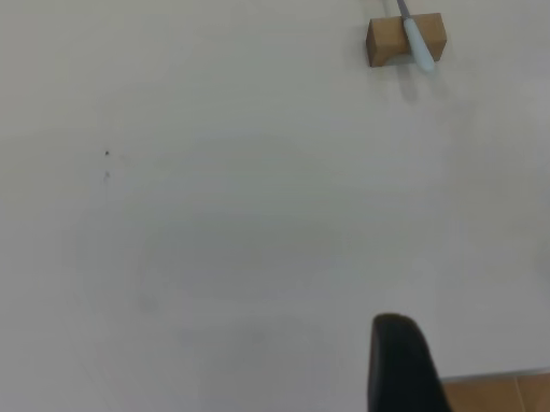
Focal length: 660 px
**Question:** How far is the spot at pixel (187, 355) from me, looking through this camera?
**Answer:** Approximately 17.2 in.

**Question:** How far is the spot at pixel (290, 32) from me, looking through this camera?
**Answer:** Approximately 22.0 in.

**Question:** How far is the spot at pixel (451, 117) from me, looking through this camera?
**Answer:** Approximately 20.5 in.

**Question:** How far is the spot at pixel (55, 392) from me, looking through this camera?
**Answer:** Approximately 16.8 in.

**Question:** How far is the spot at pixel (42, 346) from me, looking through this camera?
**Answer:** Approximately 17.4 in.

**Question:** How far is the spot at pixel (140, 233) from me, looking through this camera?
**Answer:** Approximately 18.8 in.

